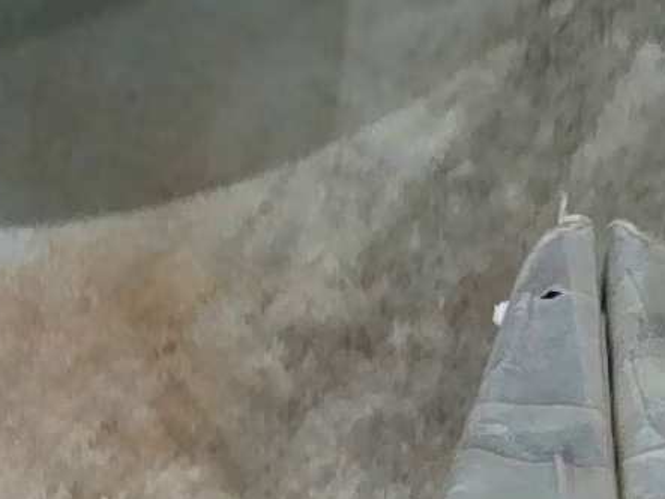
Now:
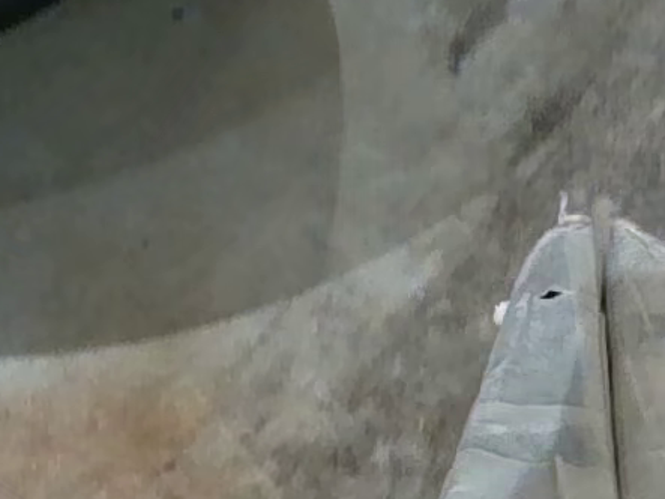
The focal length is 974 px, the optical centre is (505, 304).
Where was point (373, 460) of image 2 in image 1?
[389, 342]
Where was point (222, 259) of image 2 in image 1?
[218, 116]
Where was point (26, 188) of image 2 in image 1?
out of view
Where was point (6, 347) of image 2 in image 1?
out of view
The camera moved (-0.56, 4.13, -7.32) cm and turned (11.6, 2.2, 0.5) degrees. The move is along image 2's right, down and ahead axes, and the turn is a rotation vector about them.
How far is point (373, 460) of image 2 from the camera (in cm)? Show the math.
In image 1: (389, 342)
Lens distortion: small
Without the rotation = (389, 342) rotated by (-11.6, -2.2, -0.5) degrees = (348, 546)
Shift in y = 546 - 460 = 86 px
Pixels from centre = 546 - 304 = 242 px
Depth = (focal length * move down - pixels from centre * move ahead) / shift = (974 * 4.13 - 242 * (-7.32)) / 86 = (4022.62 - (-1771.44)) / 86 = 5794.06 / 86 = 67.4 cm
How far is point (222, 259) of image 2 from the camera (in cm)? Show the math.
In image 1: (218, 116)
Lens distortion: small
Without the rotation = (218, 116) rotated by (-11.6, -2.2, -0.5) degrees = (182, 317)
Shift in y = 317 - 259 = 58 px
Pixels from centre = 317 - 304 = 13 px
Depth = (focal length * move down - pixels from centre * move ahead) / shift = (974 * 4.13 - 13 * (-7.32)) / 58 = (4022.62 - (-95.16)) / 58 = 4117.78 / 58 = 71.0 cm
